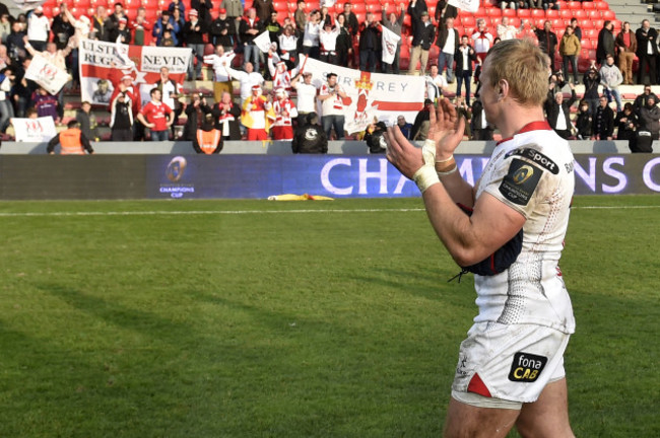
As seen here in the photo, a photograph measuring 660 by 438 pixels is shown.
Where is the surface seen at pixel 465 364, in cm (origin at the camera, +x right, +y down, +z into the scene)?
(48, 51, 349)

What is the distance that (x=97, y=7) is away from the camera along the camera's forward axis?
2650cm

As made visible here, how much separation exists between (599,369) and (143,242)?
8391mm

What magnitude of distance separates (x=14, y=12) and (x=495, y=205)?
28584mm

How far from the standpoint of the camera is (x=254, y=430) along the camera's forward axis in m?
5.49

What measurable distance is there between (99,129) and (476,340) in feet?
75.4

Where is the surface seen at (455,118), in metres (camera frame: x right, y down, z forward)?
(0.48, -0.39, 3.80)

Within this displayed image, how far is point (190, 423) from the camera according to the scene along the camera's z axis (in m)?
5.61

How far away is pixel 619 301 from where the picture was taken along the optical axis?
368 inches

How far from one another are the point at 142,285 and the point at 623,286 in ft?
16.2

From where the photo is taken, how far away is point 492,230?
3.29m

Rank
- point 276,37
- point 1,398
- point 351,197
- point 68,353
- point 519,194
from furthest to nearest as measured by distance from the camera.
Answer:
point 276,37, point 351,197, point 68,353, point 1,398, point 519,194

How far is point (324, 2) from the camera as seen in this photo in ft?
93.8

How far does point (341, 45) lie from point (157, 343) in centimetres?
1996

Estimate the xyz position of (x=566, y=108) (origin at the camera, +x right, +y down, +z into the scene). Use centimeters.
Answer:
(587, -274, 2466)

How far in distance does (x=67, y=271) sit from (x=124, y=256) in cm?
130

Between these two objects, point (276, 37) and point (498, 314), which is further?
point (276, 37)

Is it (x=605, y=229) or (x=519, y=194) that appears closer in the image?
(x=519, y=194)

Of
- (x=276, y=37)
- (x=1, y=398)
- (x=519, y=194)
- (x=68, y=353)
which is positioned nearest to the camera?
(x=519, y=194)

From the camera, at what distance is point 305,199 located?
21.4 meters

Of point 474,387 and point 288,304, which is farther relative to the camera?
point 288,304

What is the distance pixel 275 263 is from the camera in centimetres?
1183

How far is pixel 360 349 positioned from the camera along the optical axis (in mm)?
7387
